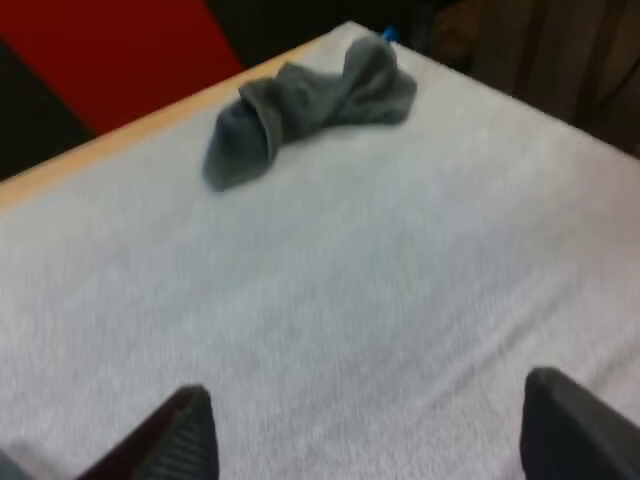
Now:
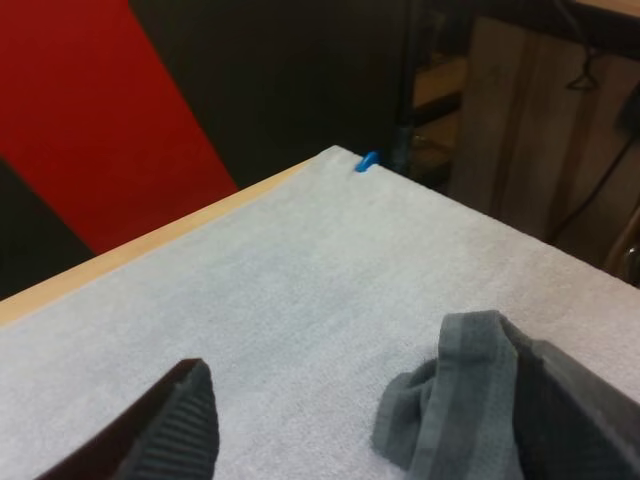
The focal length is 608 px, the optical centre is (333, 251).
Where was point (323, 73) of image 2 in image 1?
out of view
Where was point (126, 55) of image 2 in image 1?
out of view
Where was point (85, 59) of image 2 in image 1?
out of view
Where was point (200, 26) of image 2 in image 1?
out of view
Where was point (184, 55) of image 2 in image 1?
out of view
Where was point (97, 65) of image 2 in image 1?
out of view
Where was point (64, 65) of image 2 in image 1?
out of view
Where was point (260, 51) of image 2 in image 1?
out of view
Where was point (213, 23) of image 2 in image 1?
out of view
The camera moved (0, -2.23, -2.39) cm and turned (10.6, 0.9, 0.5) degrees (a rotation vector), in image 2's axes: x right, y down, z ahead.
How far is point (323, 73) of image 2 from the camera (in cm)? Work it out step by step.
In image 1: out of view, so can't triangulate
Estimated depth ≈ 127.2 cm
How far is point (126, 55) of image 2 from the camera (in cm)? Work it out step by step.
In image 1: out of view, so can't triangulate
Estimated depth ≈ 95.2 cm
